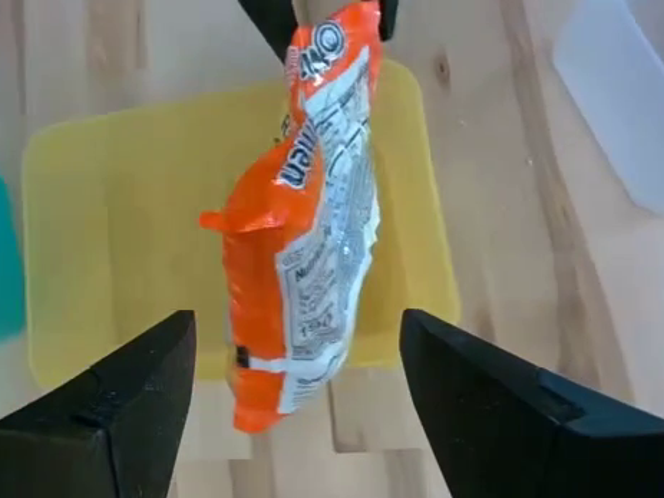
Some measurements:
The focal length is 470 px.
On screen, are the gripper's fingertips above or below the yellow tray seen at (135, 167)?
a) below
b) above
a
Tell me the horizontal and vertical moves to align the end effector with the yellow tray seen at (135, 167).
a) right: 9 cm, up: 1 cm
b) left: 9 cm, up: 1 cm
b
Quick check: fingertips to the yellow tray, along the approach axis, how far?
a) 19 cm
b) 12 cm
a
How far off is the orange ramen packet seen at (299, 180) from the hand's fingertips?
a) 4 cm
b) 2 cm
a
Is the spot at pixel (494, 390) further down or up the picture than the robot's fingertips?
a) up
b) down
b
